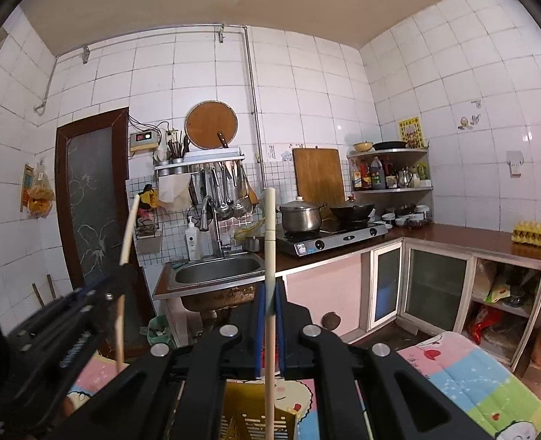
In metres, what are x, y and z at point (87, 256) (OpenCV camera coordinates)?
(-1.320, 0.252, 1.204)

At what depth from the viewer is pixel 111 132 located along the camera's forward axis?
1.207 m

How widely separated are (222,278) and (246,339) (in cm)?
96.3

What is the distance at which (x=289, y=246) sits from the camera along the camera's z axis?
3.996ft

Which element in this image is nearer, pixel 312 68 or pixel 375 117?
pixel 312 68

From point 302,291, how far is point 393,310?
33.00 inches

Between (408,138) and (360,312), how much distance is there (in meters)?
1.587

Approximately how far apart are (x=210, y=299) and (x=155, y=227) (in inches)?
23.10

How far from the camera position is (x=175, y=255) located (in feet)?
4.631

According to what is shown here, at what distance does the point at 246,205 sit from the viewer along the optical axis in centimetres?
148.3

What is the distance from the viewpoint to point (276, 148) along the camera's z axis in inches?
63.93

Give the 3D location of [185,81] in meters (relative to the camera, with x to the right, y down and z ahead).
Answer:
(-0.630, -1.042, 1.353)

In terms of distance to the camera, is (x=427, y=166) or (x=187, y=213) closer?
(x=187, y=213)

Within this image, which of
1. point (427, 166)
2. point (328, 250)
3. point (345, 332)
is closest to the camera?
point (328, 250)

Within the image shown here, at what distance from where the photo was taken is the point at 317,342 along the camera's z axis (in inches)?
2.63

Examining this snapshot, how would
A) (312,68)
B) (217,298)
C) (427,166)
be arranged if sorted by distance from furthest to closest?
1. (312,68)
2. (427,166)
3. (217,298)

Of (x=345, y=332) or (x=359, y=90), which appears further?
(x=359, y=90)

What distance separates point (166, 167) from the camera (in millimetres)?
1269

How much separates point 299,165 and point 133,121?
1274 mm

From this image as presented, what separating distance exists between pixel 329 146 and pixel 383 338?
5.236 feet

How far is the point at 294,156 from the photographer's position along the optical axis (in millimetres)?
1662

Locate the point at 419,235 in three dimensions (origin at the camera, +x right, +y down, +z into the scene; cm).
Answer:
(102.9, 9.7, 130.1)

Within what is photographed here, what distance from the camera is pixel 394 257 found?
1.346 meters
